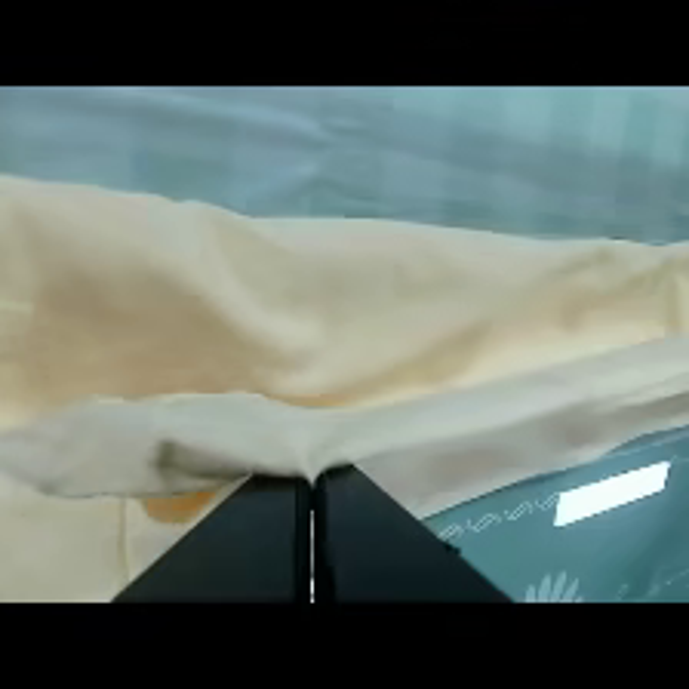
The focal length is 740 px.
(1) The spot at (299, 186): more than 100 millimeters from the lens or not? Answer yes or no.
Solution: Yes
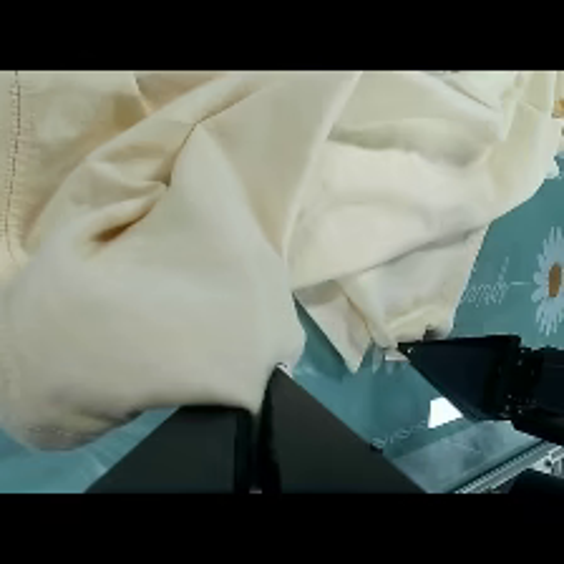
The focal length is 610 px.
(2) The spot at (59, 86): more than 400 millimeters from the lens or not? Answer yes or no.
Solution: No
